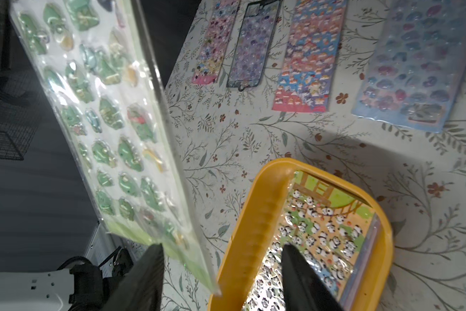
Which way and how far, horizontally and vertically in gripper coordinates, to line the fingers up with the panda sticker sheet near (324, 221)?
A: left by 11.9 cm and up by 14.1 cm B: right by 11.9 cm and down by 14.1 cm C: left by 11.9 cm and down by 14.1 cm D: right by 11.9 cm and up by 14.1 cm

B

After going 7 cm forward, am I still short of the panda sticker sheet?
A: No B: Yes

B

